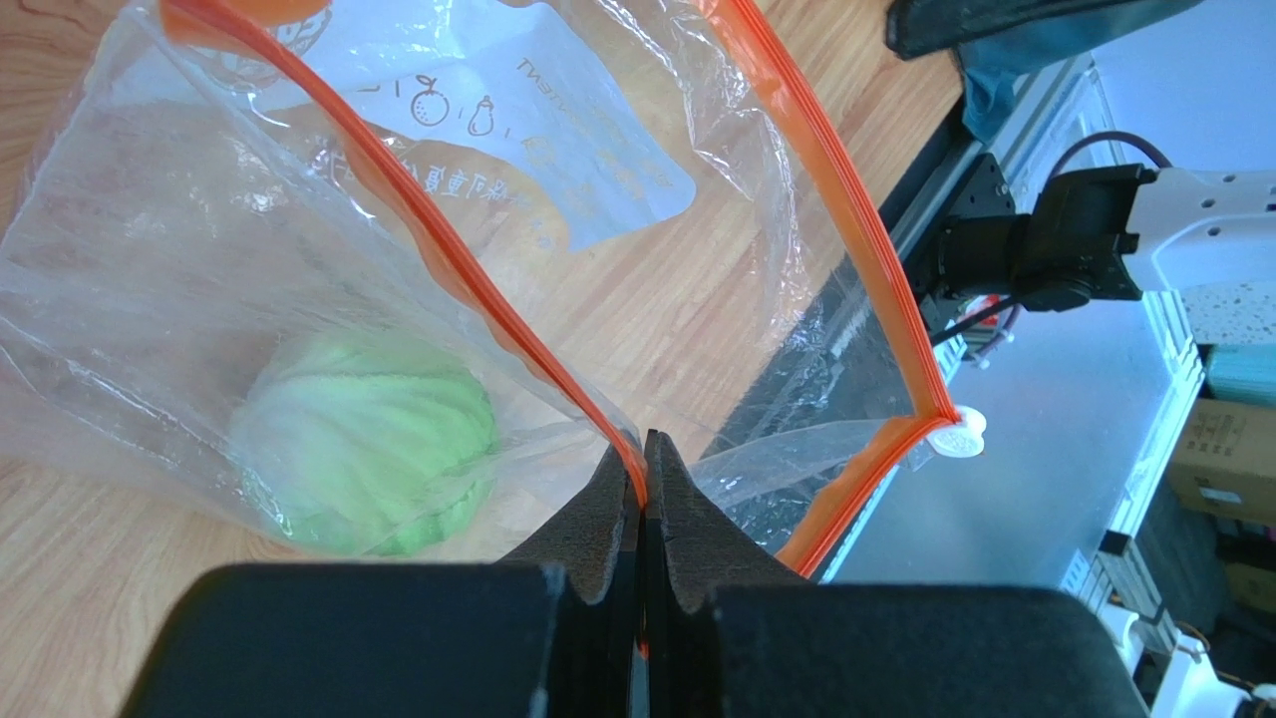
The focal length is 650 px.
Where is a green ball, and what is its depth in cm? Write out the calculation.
Location: (365, 437)
Endpoints: (229, 444), (498, 444)
Span in pixels = 498 - 229 = 269 px
Actual span: about 11.3 cm
Distance = focal length * actual span / span in pixels = 650 * 11.3 / 269 = 27.3 cm
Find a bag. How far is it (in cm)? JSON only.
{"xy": [533, 200], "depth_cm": 34.5}
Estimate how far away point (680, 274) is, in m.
0.40
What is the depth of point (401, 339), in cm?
27.8
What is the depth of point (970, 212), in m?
0.54
